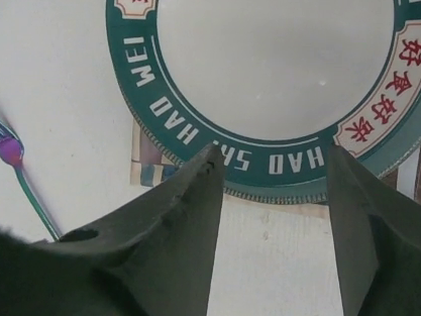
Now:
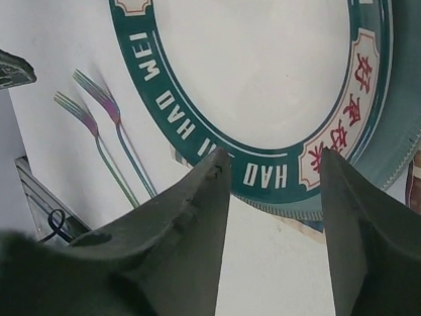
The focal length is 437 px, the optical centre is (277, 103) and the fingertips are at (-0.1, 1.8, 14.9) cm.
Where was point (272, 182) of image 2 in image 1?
[305, 165]
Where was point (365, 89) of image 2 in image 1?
[415, 63]
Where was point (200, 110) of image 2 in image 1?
[204, 114]
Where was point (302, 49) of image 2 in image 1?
[342, 42]
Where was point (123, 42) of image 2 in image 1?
[115, 45]
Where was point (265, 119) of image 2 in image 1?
[288, 111]
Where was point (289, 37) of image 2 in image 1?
[328, 34]
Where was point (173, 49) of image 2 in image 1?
[173, 55]
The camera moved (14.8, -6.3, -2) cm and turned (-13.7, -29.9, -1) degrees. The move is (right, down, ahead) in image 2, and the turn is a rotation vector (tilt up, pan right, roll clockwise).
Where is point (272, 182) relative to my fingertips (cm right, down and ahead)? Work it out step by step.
In image 1: (305, 165)
Lens distortion: small
Without the rotation = (305, 165) rotated by (13.7, 29.9, 1) degrees = (567, 62)
Shift in x = 567 - 272 = 295 px
Pixels from centre = 567 - 277 = 290 px
Depth = (focal length * move right - pixels from centre * move ahead) / shift = (437 * 14.8 - 290 * (-2)) / 295 = (6467.6 - (-580)) / 295 = 7047.6 / 295 = 23.9 cm
Right of the camera = (x - centre x) * depth / focal length = (272 - 277) * 23.9 / 437 = -0.3 cm
Down from the camera = (y - centre y) * depth / focal length = (182 - 103) * 23.9 / 437 = 4.3 cm
From the fingertips = (right, down, depth) - fingertips = (-0.3, 4.3, 23.9) - (-0.1, 1.8, 14.9) = (-0.2, 2.5, 9.0) cm
Between the fingers? no
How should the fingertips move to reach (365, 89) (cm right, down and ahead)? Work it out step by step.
In image 1: (415, 63)
Lens distortion: small
Without the rotation = (415, 63) rotated by (13.7, 29.9, 1) degrees = (781, -86)
Shift in x = 781 - 365 = 416 px
Pixels from centre = 781 - 277 = 504 px
Depth = (focal length * move right - pixels from centre * move ahead) / shift = (437 * 14.8 - 504 * (-2)) / 416 = (6467.6 - (-1008)) / 416 = 7475.6 / 416 = 18.0 cm
Right of the camera = (x - centre x) * depth / focal length = (365 - 277) * 18.0 / 437 = 3.6 cm
Down from the camera = (y - centre y) * depth / focal length = (89 - 103) * 18.0 / 437 = -0.6 cm
From the fingertips = (right, down, depth) - fingertips = (3.6, -0.6, 18.0) - (-0.1, 1.8, 14.9) = (3.7, -2.4, 3.1) cm
Between the fingers? no
